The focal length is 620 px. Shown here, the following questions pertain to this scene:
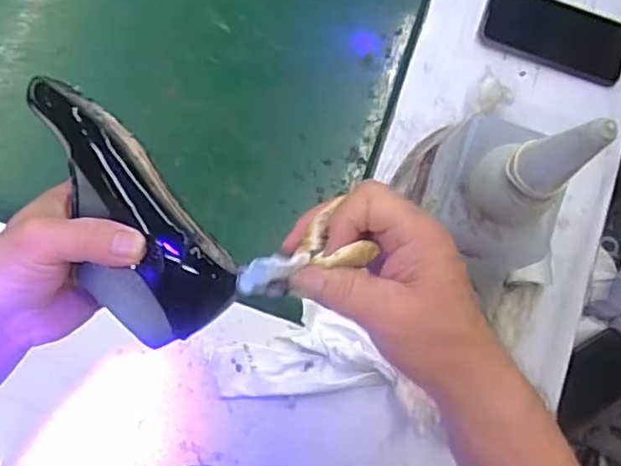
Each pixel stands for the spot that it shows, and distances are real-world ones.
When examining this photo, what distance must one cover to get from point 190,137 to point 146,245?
1.183 feet

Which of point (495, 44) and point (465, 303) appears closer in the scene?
point (465, 303)

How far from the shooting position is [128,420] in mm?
601

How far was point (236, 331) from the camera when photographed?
626 mm

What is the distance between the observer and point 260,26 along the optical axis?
0.773 m

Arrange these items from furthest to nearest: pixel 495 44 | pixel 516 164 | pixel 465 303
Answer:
pixel 495 44 → pixel 516 164 → pixel 465 303

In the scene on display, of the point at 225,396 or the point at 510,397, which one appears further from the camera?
the point at 225,396

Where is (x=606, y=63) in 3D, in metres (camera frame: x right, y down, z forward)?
(0.319, -0.184, 0.750)

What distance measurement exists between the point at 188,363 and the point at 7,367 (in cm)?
27.2

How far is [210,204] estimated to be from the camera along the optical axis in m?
0.701

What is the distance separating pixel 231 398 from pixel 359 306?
1.054ft

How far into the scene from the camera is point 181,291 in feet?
1.185

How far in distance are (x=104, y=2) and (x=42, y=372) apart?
45.6 cm

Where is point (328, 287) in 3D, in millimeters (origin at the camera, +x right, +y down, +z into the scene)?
(8, 31, 349)

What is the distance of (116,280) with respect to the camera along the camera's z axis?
364mm

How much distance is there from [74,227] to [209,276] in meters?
0.081

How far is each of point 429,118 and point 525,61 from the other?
0.131 meters

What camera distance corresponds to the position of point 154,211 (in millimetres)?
355

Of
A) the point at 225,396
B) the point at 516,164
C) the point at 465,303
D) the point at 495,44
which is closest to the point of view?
the point at 465,303

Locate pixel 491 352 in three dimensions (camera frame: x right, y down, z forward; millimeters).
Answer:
(94, 65, 342)

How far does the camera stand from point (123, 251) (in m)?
0.341

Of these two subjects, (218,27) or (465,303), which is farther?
(218,27)

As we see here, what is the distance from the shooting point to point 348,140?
75.5 cm
